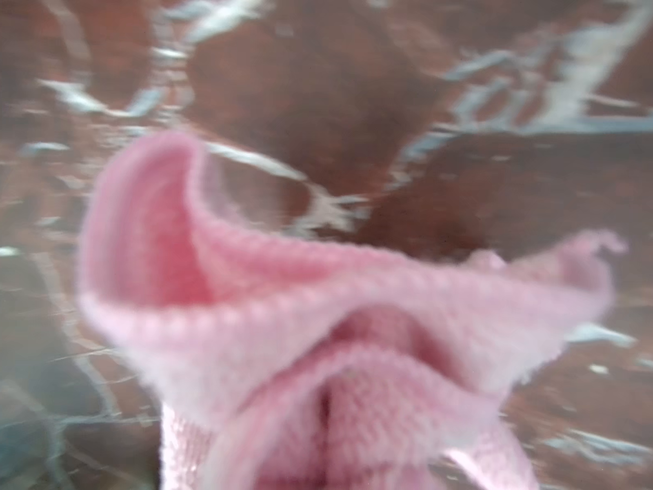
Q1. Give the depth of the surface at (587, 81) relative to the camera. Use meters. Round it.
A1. 0.07 m

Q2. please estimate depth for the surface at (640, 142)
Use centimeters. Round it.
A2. 7 cm

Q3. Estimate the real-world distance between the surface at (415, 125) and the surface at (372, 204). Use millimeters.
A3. 25 mm

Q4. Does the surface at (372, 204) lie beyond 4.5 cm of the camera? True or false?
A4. True

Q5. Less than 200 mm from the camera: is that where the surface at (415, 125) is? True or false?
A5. True

